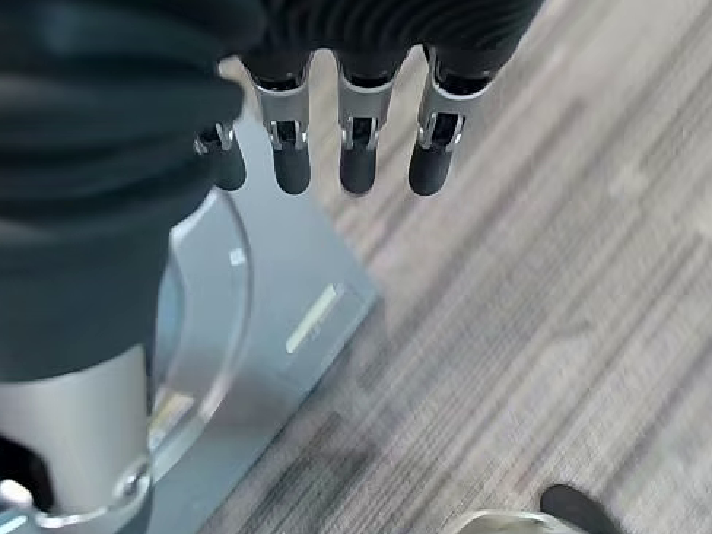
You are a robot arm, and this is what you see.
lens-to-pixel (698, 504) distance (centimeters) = 48.5
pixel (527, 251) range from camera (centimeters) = 62.0
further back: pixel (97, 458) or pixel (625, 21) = pixel (625, 21)
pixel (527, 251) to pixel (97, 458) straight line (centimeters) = 60.9
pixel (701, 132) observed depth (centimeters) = 63.0
